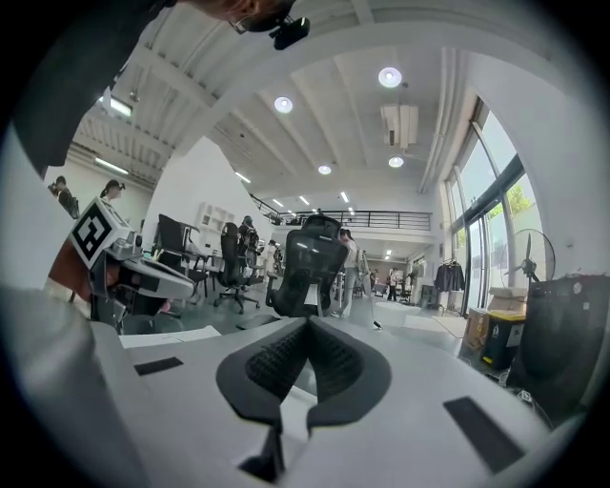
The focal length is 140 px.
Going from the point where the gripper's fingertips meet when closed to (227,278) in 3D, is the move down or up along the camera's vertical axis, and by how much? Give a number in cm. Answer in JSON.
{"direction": "down", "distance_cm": 39.1}

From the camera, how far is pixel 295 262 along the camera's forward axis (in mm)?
1114

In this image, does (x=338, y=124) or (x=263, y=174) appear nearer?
(x=338, y=124)

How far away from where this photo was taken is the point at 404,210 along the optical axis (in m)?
5.862

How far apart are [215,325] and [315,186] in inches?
304.17

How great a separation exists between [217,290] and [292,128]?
20.975ft

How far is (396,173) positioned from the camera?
5.997m

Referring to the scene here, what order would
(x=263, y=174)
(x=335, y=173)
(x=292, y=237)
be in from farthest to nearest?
(x=263, y=174) > (x=335, y=173) > (x=292, y=237)

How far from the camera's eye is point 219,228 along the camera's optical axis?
4.000 metres

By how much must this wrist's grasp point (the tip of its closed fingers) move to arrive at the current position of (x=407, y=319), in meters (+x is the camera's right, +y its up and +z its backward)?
(2.228, -1.578, -2.535)

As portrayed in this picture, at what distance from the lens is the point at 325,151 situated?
6092 mm

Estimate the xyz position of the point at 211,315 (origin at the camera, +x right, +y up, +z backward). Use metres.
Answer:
(-1.173, -0.838, -1.454)

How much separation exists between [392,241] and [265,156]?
7675 mm

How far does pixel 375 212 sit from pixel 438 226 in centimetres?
287.8

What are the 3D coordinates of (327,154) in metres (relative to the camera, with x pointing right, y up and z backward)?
(0.949, 4.510, -6.323)

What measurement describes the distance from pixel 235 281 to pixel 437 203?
23.751ft

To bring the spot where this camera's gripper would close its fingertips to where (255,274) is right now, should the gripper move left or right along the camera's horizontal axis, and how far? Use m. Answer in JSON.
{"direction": "left", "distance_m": 0.767}

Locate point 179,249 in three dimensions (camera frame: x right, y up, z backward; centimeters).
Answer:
(-169.2, -3.1, -152.9)

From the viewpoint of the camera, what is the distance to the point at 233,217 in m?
4.481

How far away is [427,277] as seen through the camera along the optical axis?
196.44 inches

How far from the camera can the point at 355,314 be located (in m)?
2.796

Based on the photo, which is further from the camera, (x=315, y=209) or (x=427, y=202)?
(x=315, y=209)

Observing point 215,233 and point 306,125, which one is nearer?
point 215,233

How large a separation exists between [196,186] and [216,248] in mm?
1893

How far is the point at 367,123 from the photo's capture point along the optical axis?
4107 mm

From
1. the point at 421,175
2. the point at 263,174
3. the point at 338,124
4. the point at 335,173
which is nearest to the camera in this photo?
the point at 338,124

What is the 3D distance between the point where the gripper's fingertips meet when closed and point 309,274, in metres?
1.034
